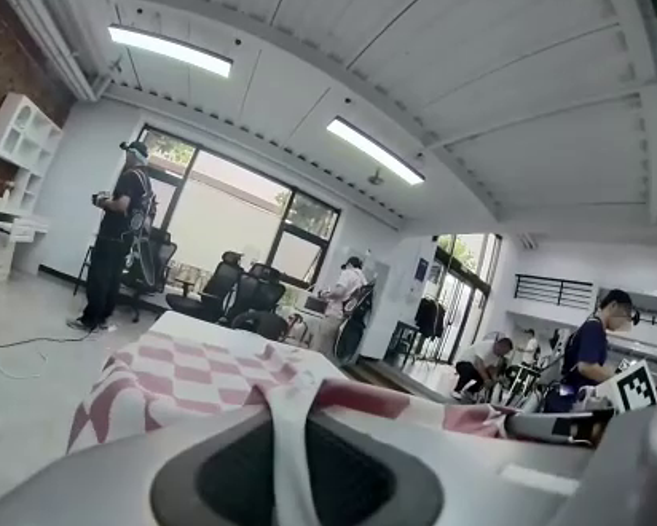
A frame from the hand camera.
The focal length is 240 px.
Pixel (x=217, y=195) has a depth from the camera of 12 ft.
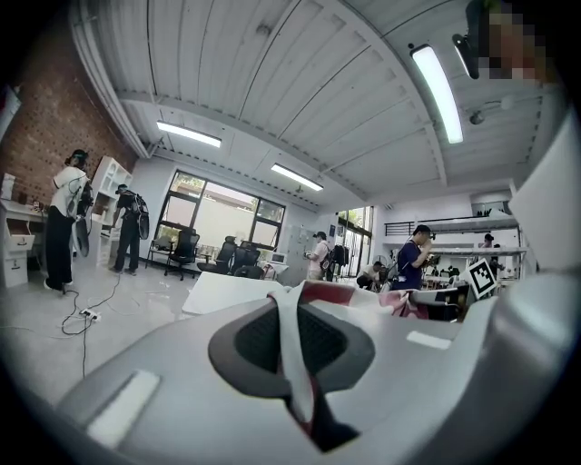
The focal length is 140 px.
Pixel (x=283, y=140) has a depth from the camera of 7 ft.
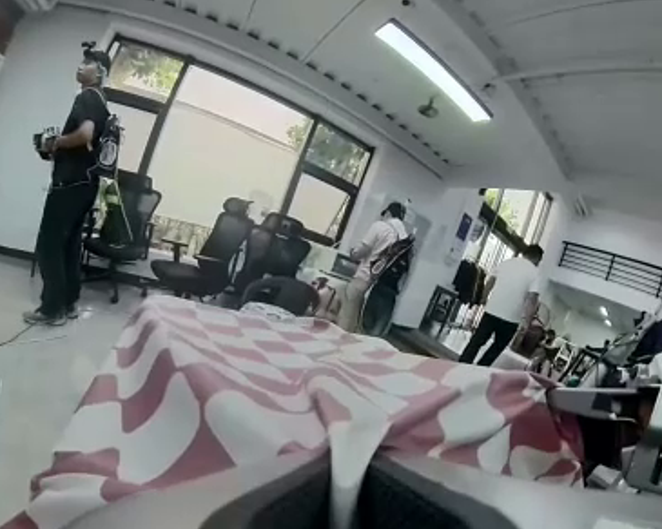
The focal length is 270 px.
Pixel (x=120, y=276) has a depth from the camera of 8 ft.
